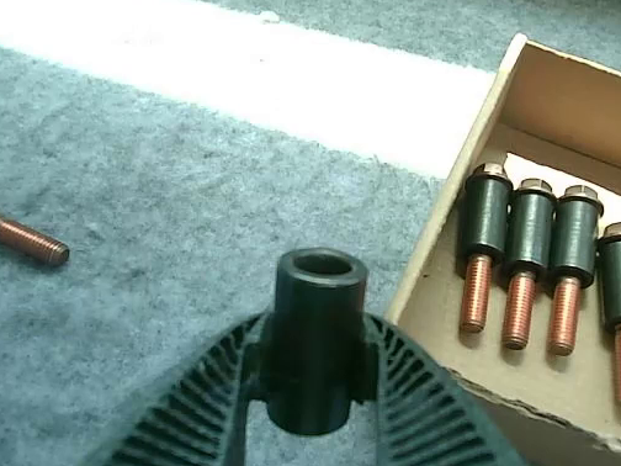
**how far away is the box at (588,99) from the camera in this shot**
24.1cm

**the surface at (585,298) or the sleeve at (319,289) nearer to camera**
the sleeve at (319,289)

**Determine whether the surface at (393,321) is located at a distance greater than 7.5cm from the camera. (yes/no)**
yes

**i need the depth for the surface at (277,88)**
28.3cm

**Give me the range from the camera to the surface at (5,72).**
28.1cm

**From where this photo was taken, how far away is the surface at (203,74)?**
28.6cm

